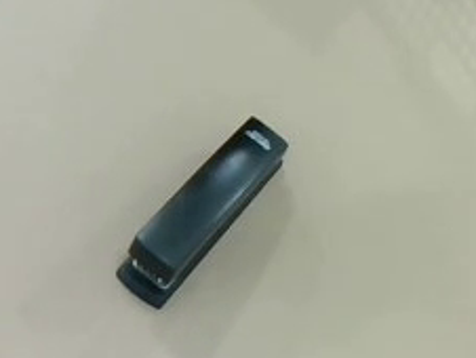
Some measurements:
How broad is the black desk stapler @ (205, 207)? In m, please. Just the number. 0.031
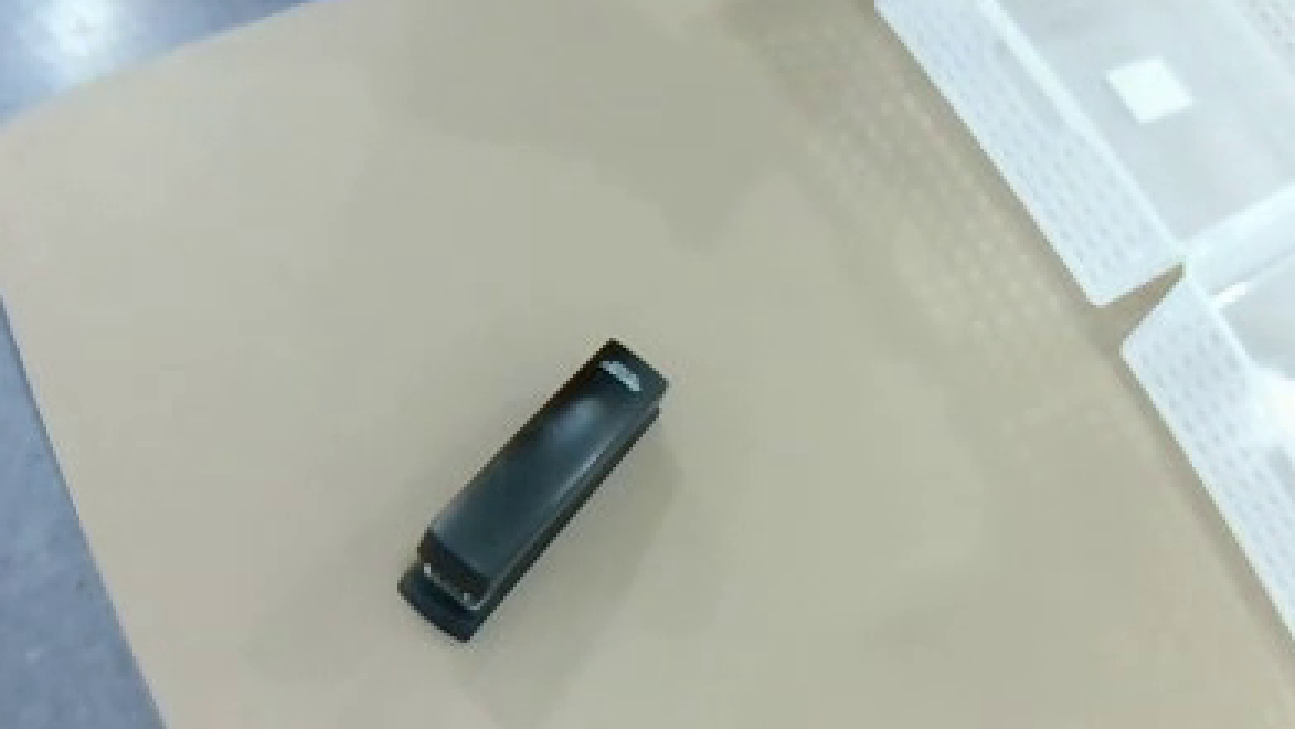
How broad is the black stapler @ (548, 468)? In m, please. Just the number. 0.032
